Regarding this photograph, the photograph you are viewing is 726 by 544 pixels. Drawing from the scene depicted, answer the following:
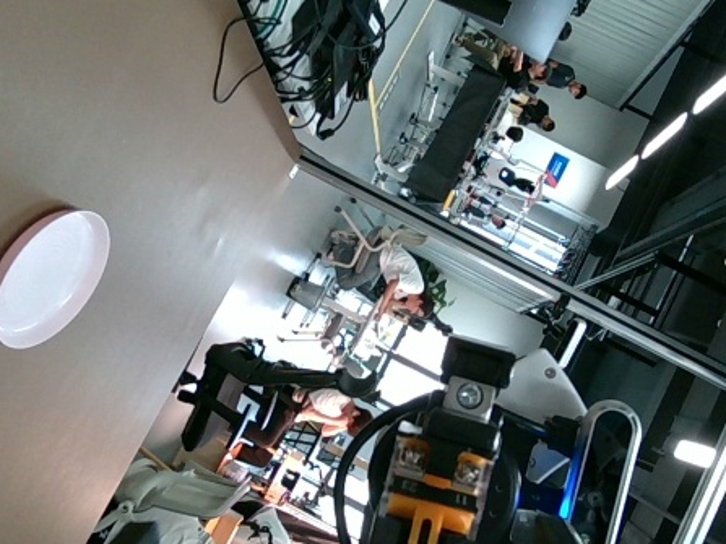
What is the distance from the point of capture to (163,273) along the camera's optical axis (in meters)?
1.110

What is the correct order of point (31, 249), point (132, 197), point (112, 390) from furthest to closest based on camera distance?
point (112, 390) → point (132, 197) → point (31, 249)

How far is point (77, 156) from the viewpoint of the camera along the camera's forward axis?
73.5 cm

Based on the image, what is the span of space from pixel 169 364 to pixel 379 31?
0.828 m

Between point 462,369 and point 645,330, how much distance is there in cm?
104.2

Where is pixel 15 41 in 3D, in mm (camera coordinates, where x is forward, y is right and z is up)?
(577, -308, 205)

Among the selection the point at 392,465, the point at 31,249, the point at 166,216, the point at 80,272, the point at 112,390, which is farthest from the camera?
the point at 112,390

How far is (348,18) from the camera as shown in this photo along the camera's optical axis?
1.179 m

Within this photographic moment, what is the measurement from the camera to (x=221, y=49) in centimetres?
92.5

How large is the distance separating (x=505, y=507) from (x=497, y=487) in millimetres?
13

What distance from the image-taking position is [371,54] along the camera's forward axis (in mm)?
1333

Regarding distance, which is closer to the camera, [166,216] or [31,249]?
[31,249]

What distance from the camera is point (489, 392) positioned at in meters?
0.371

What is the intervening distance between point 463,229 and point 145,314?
2.289 feet

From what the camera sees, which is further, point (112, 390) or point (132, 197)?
point (112, 390)

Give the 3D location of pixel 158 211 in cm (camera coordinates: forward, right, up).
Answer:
(98.6, -31.4, 9.2)

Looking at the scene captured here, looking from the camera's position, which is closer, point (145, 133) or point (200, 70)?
point (145, 133)

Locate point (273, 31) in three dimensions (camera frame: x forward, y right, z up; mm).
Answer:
(1044, -145, 391)

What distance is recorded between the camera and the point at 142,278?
104.4cm

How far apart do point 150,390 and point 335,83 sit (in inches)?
29.21

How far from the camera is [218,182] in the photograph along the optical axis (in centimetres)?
114.9

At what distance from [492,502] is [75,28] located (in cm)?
58.8

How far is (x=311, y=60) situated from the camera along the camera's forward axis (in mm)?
1182
